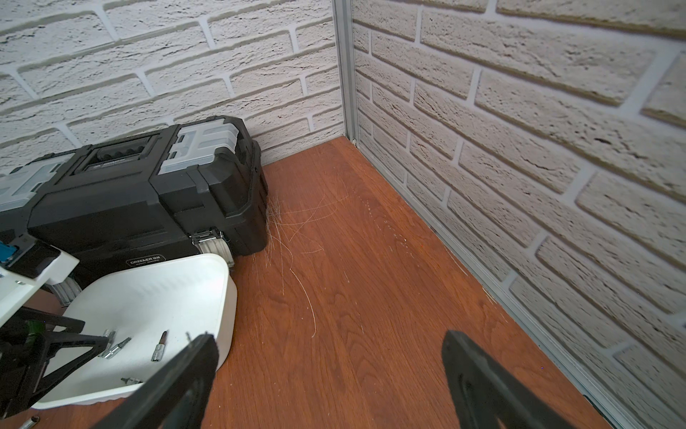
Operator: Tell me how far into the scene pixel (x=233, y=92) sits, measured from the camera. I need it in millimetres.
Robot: That's 538 millimetres.
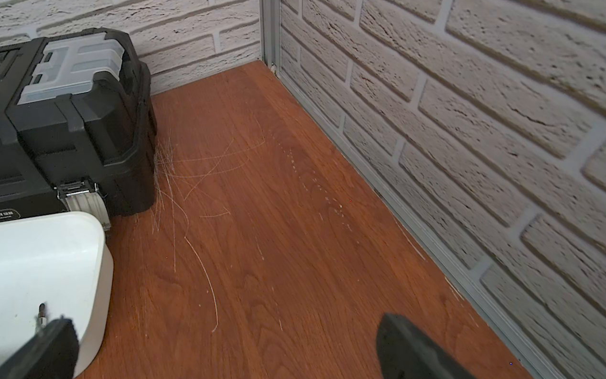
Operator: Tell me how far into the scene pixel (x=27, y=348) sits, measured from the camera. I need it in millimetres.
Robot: That's 71 millimetres.
